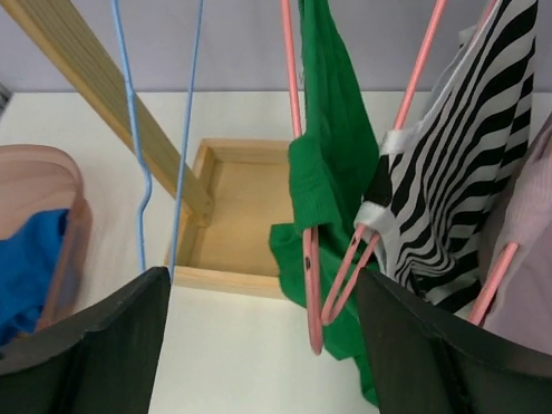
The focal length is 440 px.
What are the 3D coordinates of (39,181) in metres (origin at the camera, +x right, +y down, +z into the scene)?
(-0.406, -0.044, 0.739)

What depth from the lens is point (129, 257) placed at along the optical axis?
0.692 m

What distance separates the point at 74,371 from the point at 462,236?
20.53 inches

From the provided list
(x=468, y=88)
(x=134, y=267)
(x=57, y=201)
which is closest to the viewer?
(x=468, y=88)

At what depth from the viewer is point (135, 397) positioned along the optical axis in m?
0.108

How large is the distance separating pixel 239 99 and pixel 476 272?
0.505 meters

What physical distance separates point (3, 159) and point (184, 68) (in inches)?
13.51

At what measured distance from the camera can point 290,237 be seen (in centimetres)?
64.1

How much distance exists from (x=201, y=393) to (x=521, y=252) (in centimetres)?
48.1

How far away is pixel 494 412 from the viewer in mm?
60

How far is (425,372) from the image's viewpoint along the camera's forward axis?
0.086 metres

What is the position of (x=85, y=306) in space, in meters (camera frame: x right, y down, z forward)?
(-0.296, 0.154, 0.663)

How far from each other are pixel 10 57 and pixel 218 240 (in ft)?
1.878

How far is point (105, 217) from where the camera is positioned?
29.08 inches

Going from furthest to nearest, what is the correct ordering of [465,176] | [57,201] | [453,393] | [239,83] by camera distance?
[239,83], [57,201], [465,176], [453,393]

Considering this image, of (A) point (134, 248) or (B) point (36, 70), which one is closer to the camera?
(A) point (134, 248)

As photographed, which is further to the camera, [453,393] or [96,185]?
[96,185]

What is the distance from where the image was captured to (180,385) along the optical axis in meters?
0.582

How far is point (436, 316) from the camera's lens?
9.8 cm

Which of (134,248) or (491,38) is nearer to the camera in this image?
(491,38)

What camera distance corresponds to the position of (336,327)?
1.827 feet

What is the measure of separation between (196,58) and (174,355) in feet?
1.622

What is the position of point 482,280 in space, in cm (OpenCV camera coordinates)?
(24.6, 8.8, 52.0)
